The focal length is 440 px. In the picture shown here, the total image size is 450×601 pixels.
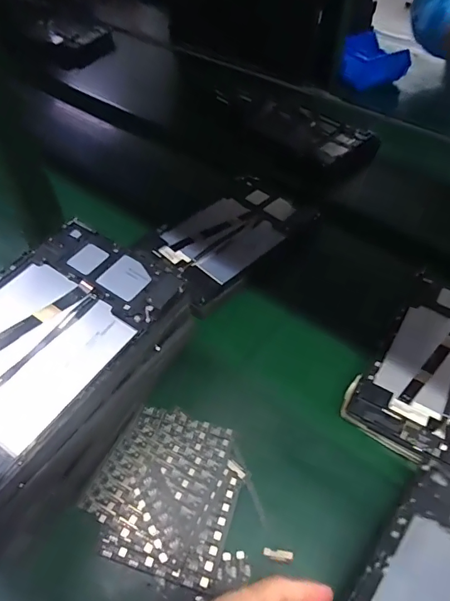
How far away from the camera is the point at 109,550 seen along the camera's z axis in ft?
1.252

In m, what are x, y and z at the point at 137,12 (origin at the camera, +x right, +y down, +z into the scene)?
(-0.283, -0.934, 1.414)

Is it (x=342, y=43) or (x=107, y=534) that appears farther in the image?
(x=342, y=43)

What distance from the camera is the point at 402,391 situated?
1.526 ft

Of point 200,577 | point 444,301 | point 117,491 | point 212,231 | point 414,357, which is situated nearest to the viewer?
point 200,577

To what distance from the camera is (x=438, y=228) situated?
0.890m

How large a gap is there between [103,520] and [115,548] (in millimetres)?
27

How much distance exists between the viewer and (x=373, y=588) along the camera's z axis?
12.41 inches

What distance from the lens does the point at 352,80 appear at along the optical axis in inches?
35.85

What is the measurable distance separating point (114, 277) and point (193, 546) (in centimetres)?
25.1

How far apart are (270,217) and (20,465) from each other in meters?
0.466

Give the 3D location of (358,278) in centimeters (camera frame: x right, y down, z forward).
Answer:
(20.4, -3.4, 66.4)

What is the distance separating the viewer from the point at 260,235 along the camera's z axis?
62.1cm

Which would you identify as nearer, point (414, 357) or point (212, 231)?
point (414, 357)

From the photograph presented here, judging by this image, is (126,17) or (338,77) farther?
(126,17)

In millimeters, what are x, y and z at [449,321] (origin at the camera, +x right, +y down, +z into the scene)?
(270, 26, 525)

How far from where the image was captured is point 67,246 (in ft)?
1.412

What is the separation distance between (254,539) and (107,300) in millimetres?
251

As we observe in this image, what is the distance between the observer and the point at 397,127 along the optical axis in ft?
2.847

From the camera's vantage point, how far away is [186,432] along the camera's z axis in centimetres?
45.1

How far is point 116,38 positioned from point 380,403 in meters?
1.096

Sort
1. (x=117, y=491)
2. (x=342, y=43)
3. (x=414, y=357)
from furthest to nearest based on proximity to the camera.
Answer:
(x=342, y=43)
(x=414, y=357)
(x=117, y=491)

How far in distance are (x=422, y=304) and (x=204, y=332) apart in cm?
27.6
